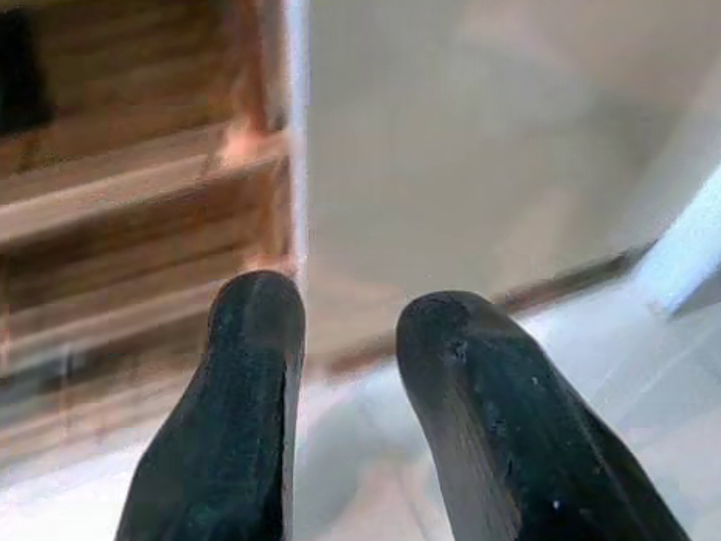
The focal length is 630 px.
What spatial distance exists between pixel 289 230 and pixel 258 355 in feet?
1.572

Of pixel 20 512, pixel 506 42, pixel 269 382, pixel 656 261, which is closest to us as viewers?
pixel 269 382

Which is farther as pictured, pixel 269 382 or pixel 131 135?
pixel 131 135

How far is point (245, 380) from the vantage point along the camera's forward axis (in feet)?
0.220

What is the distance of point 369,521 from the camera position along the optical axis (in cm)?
81.5

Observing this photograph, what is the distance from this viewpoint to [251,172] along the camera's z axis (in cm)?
48.8

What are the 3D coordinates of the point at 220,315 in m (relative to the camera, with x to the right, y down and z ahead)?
(-0.019, 0.006, 0.084)

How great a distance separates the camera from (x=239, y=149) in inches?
18.86

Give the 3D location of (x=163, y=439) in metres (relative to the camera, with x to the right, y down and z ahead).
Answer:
(-0.020, 0.017, 0.063)

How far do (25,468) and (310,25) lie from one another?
29.56 inches

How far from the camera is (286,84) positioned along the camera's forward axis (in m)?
0.424

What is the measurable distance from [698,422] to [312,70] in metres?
0.781

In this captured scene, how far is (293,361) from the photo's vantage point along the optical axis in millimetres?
81

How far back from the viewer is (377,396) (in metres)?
0.903

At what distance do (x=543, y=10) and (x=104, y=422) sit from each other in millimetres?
735

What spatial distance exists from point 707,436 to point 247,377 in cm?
97.7

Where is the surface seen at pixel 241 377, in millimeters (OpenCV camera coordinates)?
(-13, 12, 67)

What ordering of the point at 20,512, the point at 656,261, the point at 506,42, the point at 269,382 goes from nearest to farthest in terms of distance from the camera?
the point at 269,382
the point at 506,42
the point at 20,512
the point at 656,261

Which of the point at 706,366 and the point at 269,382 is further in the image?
the point at 706,366

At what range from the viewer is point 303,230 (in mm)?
528

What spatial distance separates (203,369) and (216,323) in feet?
0.041

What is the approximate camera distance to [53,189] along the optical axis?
460 millimetres

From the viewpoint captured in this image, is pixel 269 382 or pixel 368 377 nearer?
pixel 269 382
